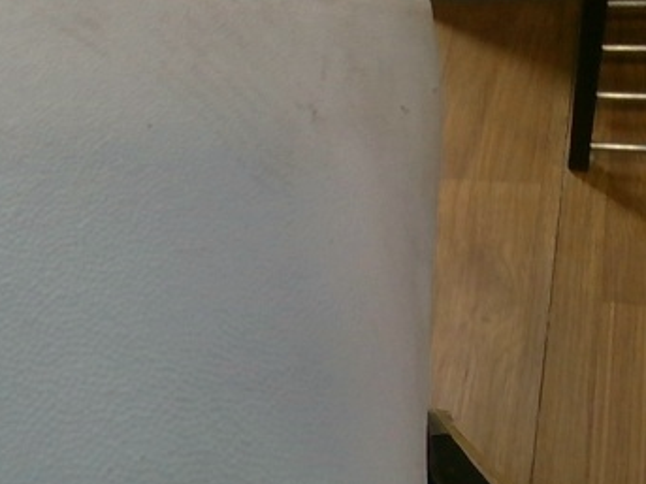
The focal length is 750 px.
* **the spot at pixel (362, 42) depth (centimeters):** 8.0
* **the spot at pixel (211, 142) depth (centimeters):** 6.9
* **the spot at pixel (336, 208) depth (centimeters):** 7.1
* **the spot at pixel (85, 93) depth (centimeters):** 6.8
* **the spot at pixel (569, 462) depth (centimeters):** 50.8
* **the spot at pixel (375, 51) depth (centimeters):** 8.1
